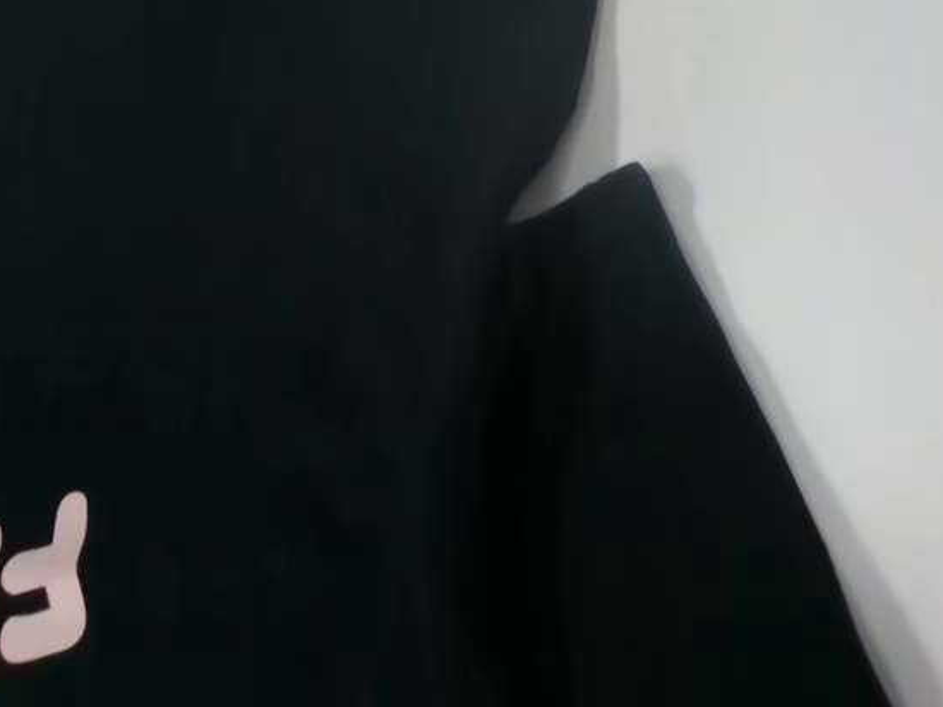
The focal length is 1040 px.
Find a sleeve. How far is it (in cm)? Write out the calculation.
Pixel: (645, 467)
Opposite edges: (485, 550), (771, 431)
Span in the image = √((771 − 485)² + (550 − 431)²) = 310 px
Physical span ≈ 7.0 cm
Depth = focal length × physical span ÷ span in the image = 1040 × 7.0 ÷ 310 = 23.5 cm
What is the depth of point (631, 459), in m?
0.237
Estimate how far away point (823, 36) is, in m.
0.256
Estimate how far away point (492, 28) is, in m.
0.307
